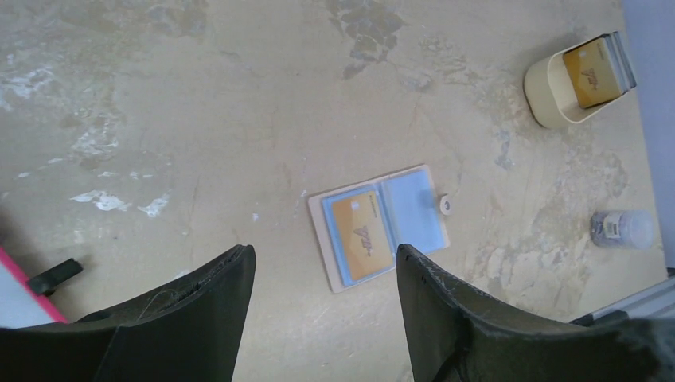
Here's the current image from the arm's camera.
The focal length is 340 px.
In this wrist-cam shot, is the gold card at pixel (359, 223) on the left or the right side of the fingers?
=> Right.
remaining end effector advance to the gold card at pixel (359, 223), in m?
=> 0.146 m.
